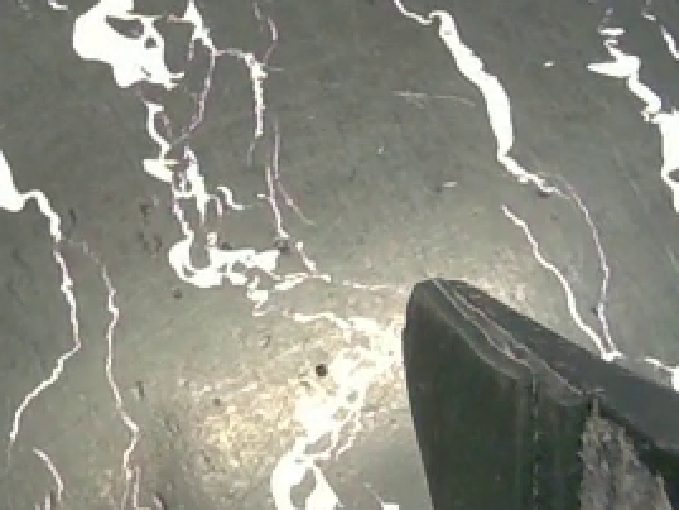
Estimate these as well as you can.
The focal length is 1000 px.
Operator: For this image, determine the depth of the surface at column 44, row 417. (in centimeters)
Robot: 27.8 centimeters
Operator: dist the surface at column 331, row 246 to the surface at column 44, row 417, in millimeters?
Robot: 96 millimeters
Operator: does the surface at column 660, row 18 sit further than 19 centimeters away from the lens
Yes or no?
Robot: yes
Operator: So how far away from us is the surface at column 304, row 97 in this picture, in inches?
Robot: 11.8 inches
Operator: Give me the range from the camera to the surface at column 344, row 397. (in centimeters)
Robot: 27.9 centimeters
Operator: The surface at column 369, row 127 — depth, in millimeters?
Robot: 297 millimeters
